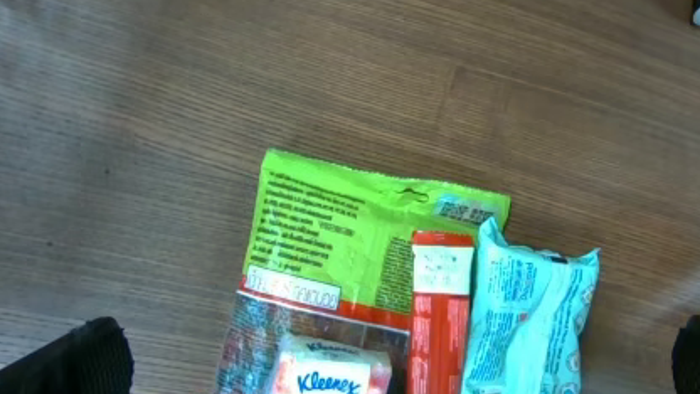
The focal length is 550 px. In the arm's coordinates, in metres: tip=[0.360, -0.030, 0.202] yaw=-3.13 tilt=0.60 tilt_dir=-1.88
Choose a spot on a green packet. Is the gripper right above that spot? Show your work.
Green packet: pixel (339, 214)
Spot straight below the gripper: (322, 259)
Error right in the image ≈ 0.008 m
Error up in the image ≈ 0.023 m
Image right, in the arm's axes = (cos(yaw), sin(yaw)) = (cos(-3.13), sin(-3.13)) = (-1.000, -0.012)
Image up, in the arm's axes = (-sin(yaw), cos(yaw)) = (0.012, -1.000)
Move = error right × image right + error up × image up = 0.008 × (-1.000, -0.012) + 0.023 × (0.012, -1.000) = (-0.008, -0.023) m
Target = tip + move = (0.360, -0.030) + (-0.008, -0.023) = (0.352, -0.053) m
Distance to move = √((-0.008)² + (-0.023)²) = 0.024 m
Lined up (within 0.02 m)? 0.024 ≥ 0.02, so no
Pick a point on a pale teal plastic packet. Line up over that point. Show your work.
Pale teal plastic packet: pixel (532, 285)
Spot straight below the gripper: (322, 259)
Error right in the image ≈ 0.109 m
Error up in the image ≈ -0.013 m
Image right, in the arm's axes = (cos(yaw), sin(yaw)) = (cos(-3.13), sin(-3.13)) = (-1.000, -0.012)
Image up, in the arm's axes = (-sin(yaw), cos(yaw)) = (0.012, -1.000)
Move = error right × image right + error up × image up = 0.109 × (-1.000, -0.012) + (-0.013) × (0.012, -1.000) = (-0.109, 0.012) m
Target = tip + move = (0.360, -0.030) + (-0.109, 0.012) = (0.251, -0.018) m
Distance to move = √((-0.109)² + 0.012²) = 0.110 m
Already lined up (within 0.02 m)? 0.110 ≥ 0.02, so no
